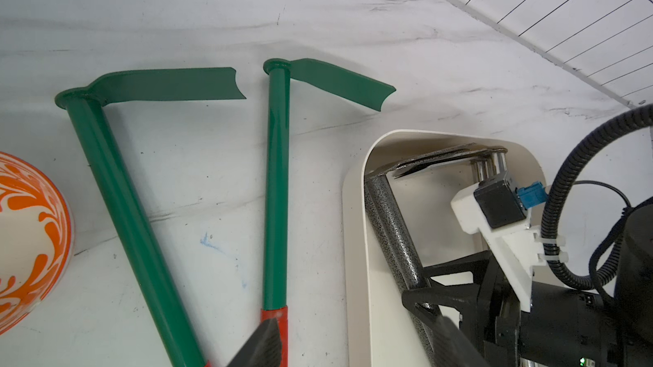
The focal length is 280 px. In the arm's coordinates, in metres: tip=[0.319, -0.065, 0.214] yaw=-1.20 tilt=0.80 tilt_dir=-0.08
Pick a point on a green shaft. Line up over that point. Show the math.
Green shaft: pixel (87, 117)
Spot straight below the gripper: (266, 276)
Gap right in the image ≈ -0.144 m
Gap up in the image ≈ 0.118 m
Image right, in the arm's axes = (cos(yaw), sin(yaw)) = (cos(-1.20), sin(-1.20)) = (0.362, -0.932)
Image up, in the arm's axes = (-sin(yaw), cos(yaw)) = (0.932, 0.362)
Move = gap right × image right + gap up × image up = -0.144 × (0.362, -0.932) + 0.118 × (0.932, 0.362) = (0.058, 0.177) m
New position = tip + move = (0.319, -0.065) + (0.058, 0.177) = (0.377, 0.112) m
Distance to move = √(0.058² + 0.177²) = 0.186 m
Lined up to begin with (within 0.02 m)? 0.186 ≥ 0.02, so no
